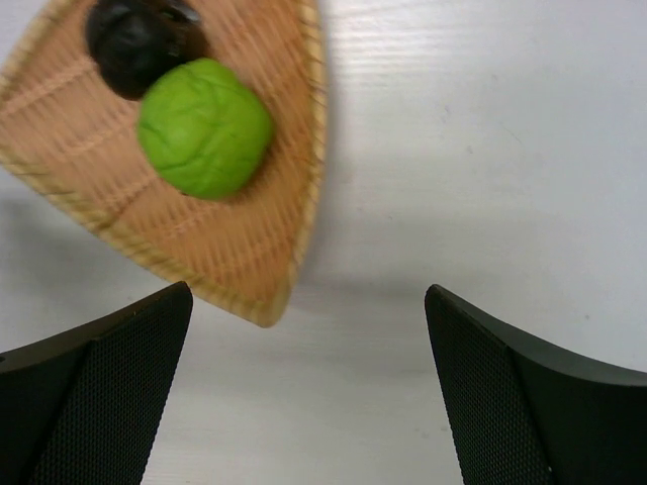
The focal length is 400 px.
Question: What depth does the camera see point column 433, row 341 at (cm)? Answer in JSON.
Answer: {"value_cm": 14.0}

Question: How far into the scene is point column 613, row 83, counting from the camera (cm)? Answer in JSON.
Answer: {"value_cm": 22.1}

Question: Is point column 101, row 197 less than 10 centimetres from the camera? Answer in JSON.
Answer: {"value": false}

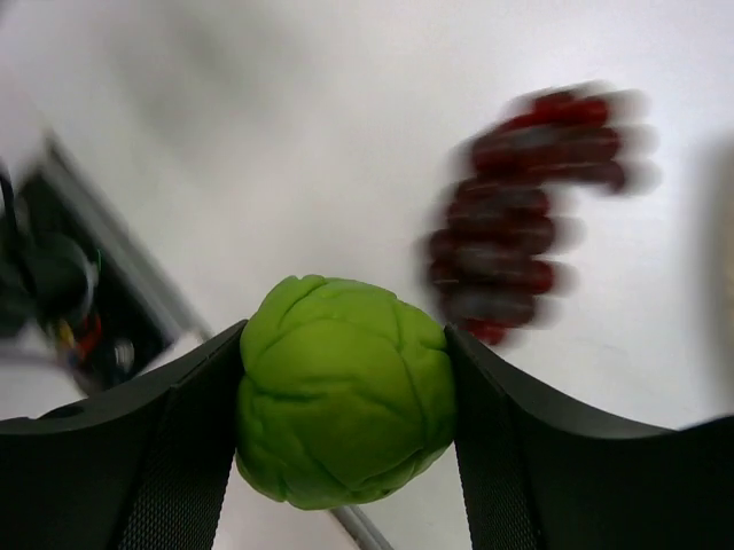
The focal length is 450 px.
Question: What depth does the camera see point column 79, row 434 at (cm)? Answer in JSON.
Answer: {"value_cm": 6.1}

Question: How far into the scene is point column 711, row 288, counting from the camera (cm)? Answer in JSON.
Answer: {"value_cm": 27.1}

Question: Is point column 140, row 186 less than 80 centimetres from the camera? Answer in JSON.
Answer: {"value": true}

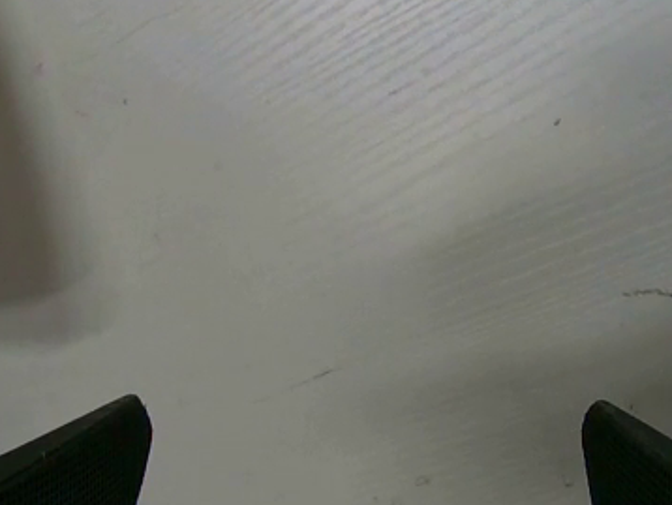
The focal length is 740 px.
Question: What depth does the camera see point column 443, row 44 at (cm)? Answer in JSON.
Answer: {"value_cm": 22.2}

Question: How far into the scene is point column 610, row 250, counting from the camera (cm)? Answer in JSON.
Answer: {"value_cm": 21.5}

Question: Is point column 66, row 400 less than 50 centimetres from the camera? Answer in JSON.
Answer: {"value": true}

